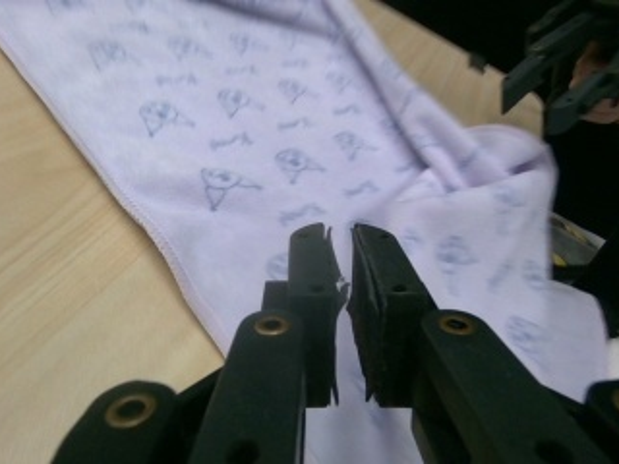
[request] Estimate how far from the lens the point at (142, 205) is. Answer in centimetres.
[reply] 19.8 centimetres
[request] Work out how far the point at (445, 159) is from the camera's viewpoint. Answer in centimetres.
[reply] 31.1 centimetres
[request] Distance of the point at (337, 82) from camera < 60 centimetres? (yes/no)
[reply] yes
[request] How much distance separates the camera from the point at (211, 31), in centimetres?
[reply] 31.9 centimetres
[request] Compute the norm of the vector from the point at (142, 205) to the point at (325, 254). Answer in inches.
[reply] 5.3 inches
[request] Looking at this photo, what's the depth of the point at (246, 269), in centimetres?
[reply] 20.1 centimetres
